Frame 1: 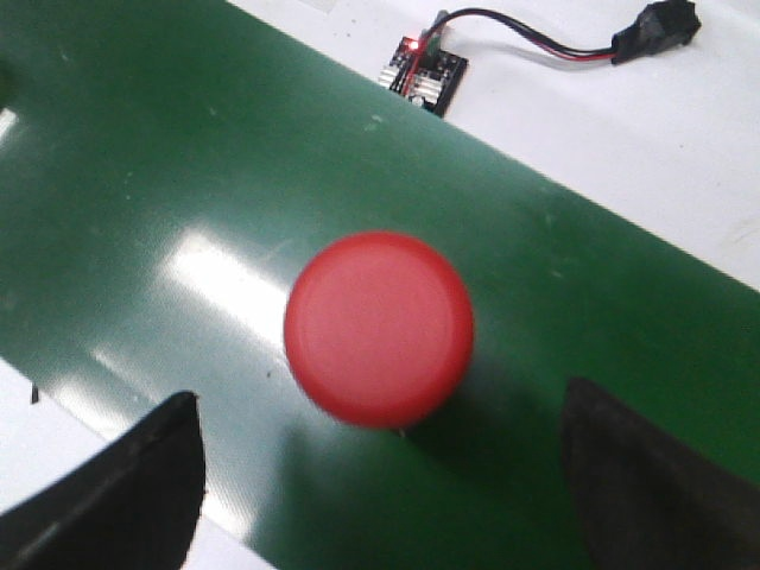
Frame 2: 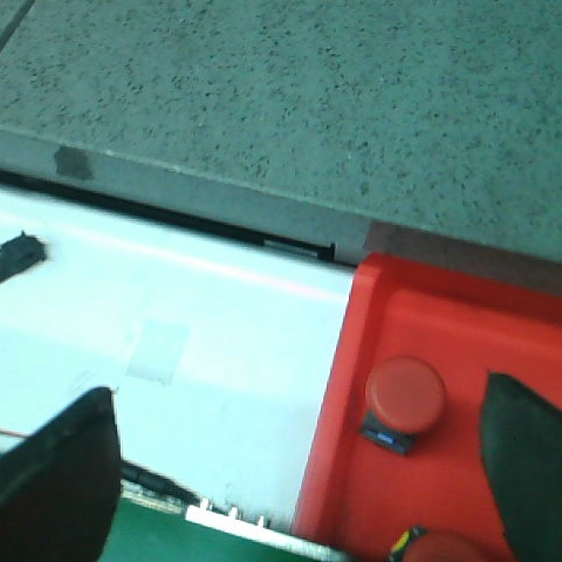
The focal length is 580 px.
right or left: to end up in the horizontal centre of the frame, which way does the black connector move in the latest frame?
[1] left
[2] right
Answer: [2] right
